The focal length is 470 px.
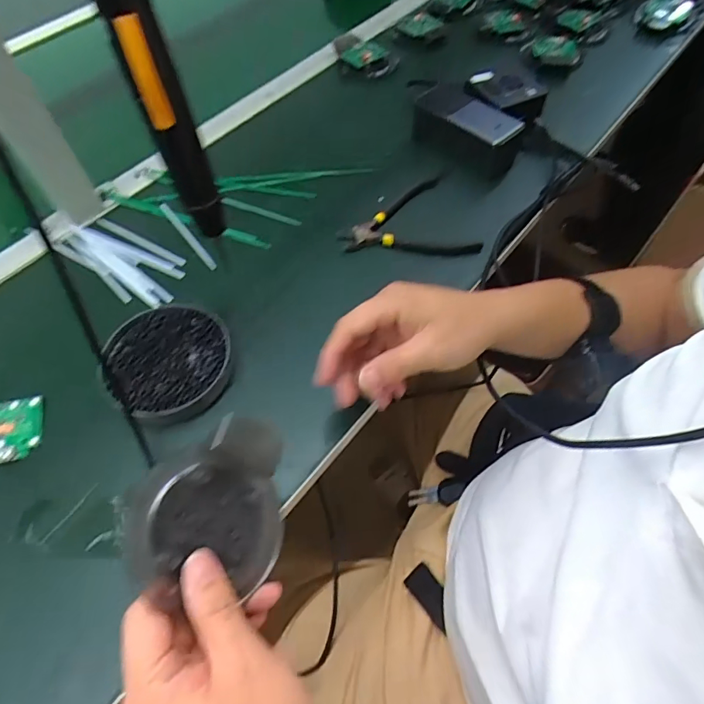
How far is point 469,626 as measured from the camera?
376 millimetres

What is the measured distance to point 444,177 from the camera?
0.557m

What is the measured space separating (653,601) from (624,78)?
0.728 meters

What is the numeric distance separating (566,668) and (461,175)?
0.493 metres

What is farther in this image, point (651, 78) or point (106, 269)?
point (651, 78)

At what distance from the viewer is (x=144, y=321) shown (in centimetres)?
43.9

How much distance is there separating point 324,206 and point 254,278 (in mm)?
129

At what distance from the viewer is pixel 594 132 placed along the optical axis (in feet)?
2.025

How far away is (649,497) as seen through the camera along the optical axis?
10.00 inches

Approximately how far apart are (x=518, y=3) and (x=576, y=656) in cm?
91.4

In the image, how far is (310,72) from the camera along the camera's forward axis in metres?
0.699

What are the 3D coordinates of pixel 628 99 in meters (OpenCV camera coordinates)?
(0.385, -0.353, 0.652)

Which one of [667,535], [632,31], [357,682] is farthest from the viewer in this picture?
[632,31]

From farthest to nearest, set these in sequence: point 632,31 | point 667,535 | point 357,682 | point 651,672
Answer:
point 632,31
point 357,682
point 667,535
point 651,672

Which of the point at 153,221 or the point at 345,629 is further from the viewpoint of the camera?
the point at 153,221

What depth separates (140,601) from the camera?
0.767ft

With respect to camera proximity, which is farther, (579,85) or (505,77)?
(579,85)

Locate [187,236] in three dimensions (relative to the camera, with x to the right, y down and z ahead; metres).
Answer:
(-0.186, -0.131, 0.527)

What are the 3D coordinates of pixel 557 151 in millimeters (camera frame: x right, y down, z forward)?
(261, -254, 593)

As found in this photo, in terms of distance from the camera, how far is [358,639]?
0.470 metres

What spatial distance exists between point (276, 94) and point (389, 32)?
22.1 cm

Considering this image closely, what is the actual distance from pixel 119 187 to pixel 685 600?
0.639m

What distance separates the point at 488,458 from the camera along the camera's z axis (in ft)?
1.816
